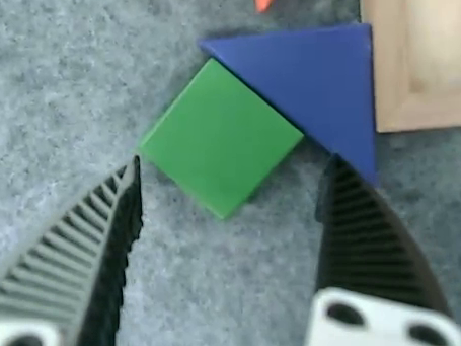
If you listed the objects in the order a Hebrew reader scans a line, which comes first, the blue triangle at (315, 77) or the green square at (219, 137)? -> The blue triangle.
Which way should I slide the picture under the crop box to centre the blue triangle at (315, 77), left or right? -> Left.
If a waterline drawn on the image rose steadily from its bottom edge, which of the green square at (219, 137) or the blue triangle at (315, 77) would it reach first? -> The green square.
